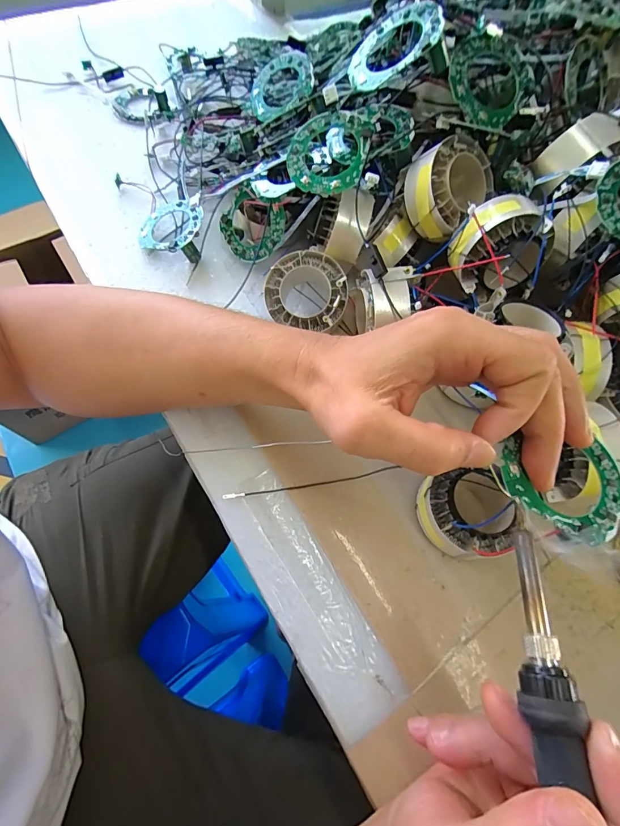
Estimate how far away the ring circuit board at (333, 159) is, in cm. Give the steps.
Opposite edges: (327, 111), (327, 196)
Actual span ≈ 6.3 cm
Span in the image = 196 - 111 = 85 px
Focal length ≈ 380 px
Distance from the camera = focal length · actual span / span in the image = 380 · 6.3 / 85 = 28.2 cm
